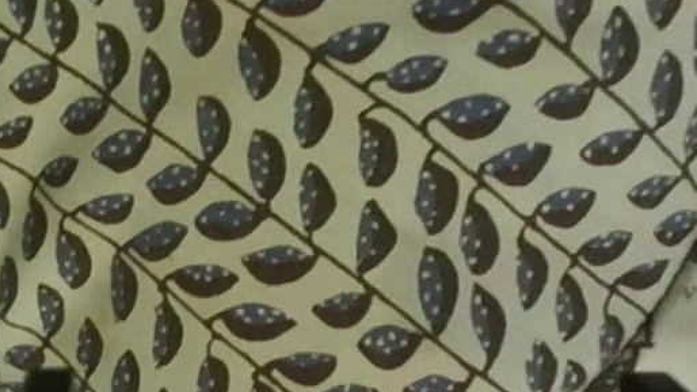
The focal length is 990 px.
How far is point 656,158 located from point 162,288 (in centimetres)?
15.2

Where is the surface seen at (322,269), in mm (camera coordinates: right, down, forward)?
(-8, 22, 298)

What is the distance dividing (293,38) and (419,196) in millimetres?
59

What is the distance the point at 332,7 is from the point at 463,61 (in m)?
0.040

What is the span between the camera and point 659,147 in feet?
1.044

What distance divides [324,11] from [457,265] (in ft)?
0.273

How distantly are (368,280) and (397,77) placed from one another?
5.9 cm

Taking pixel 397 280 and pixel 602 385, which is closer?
pixel 397 280

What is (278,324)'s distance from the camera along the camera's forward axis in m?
0.300

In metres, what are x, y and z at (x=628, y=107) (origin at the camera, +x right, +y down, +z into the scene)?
(0.078, -0.024, 0.311)

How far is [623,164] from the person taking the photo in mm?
314

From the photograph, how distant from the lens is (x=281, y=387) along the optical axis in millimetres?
300

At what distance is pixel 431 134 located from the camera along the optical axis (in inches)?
11.79

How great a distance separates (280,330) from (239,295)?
16mm

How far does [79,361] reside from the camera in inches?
12.52

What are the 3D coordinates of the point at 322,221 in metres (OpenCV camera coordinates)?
(-0.008, 0.008, 0.298)

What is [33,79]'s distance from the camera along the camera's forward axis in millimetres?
320

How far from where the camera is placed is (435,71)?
0.301 m

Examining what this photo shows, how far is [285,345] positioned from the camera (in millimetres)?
299
